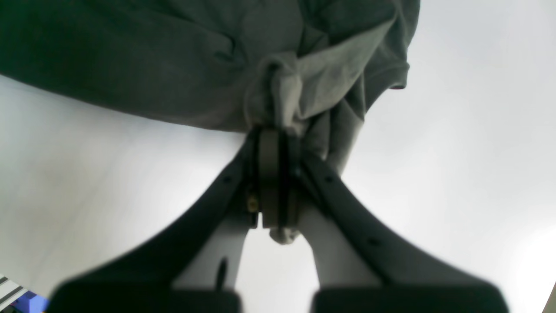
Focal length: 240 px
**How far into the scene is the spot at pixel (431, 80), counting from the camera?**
23.6 cm

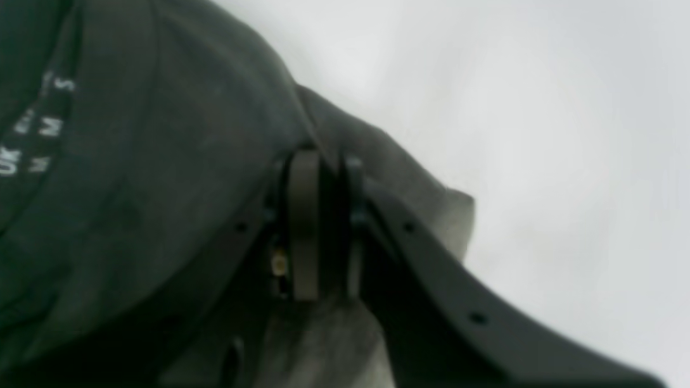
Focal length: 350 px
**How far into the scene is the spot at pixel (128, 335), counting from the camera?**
5.3 cm

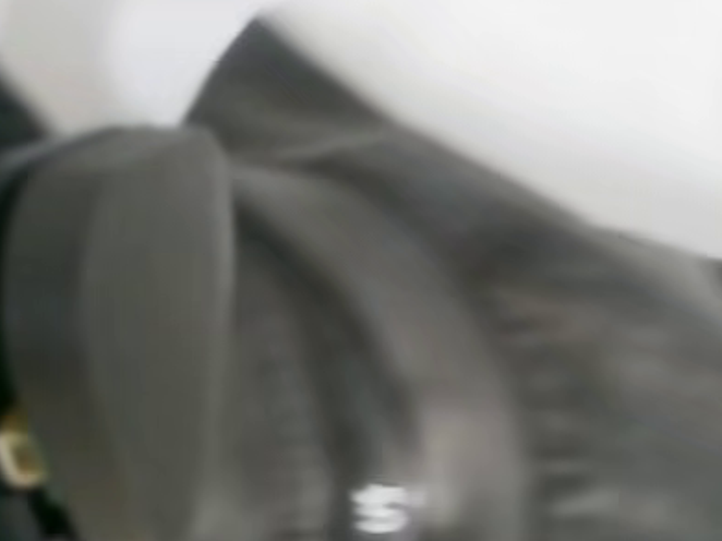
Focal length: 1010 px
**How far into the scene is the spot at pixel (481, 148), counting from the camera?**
27.7 cm

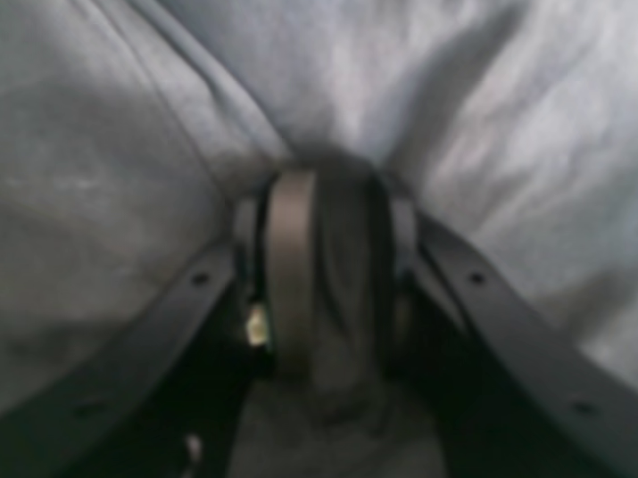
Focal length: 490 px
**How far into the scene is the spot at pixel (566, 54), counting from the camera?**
10.8 cm

